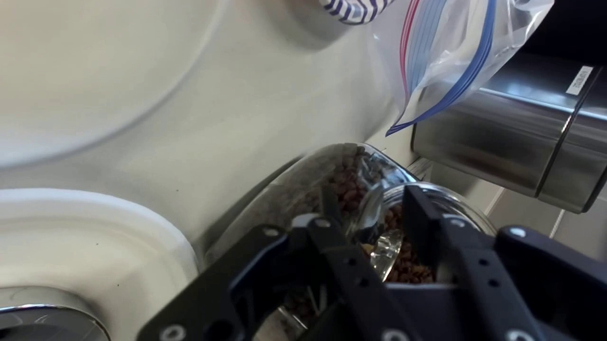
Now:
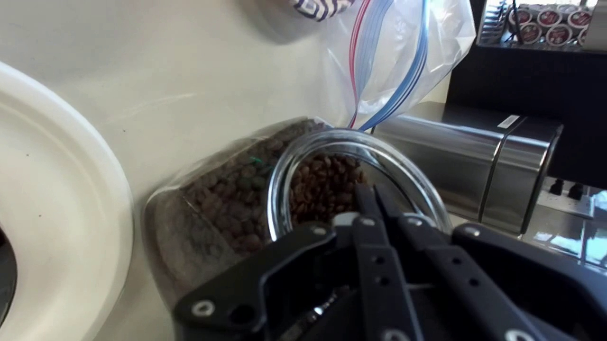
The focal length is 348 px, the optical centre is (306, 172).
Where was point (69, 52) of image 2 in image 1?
[114, 139]
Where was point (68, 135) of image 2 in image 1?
[130, 225]
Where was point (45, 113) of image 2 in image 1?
[106, 216]
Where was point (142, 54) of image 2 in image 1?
[183, 114]
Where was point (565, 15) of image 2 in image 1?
out of view
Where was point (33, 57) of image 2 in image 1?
[82, 157]
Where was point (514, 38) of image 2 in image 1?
out of view
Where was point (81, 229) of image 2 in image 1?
[154, 286]
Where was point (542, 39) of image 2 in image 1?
out of view
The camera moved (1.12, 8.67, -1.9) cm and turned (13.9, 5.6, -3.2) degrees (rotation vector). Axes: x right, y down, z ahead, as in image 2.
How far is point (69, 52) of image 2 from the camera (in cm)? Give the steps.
In image 1: (114, 139)
Lens distortion: small
With the camera's turn undone = (114, 139) rotated by (-13.9, -5.6, 3.2) degrees = (66, 212)
Disparity in y = 212 - 52 = 160 px
Pixels from centre = 212 - 172 = 40 px
Depth = (focal length * move down - pixels from centre * move ahead) / disparity = (348 * 8.67 - 40 * (-1.9)) / 160 = (3017.16 - (-76)) / 160 = 3093.16 / 160 = 19.3 cm
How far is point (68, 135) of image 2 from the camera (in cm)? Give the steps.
In image 1: (130, 225)
Lens distortion: small
With the camera's turn undone = (130, 225) rotated by (-13.9, -5.6, 3.2) degrees = (65, 310)
Disparity in y = 310 - 135 = 175 px
Pixels from centre = 310 - 172 = 138 px
Depth = (focal length * move down - pixels from centre * move ahead) / disparity = (348 * 8.67 - 138 * (-1.9)) / 175 = (3017.16 - (-262.2)) / 175 = 3279.36 / 175 = 18.7 cm
